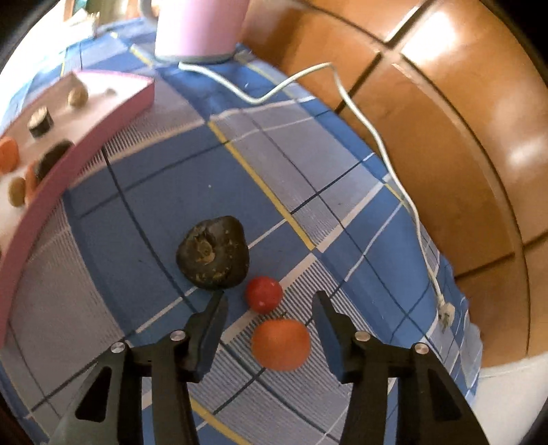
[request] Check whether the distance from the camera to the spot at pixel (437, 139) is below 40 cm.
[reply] Yep.
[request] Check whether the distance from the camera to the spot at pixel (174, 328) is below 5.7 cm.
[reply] Nope.
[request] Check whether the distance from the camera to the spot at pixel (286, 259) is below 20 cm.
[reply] Yep.
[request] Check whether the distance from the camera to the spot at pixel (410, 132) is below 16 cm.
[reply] Nope.
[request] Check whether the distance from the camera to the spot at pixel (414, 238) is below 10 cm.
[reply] Nope.
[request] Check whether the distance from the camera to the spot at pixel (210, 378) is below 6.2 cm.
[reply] Nope.
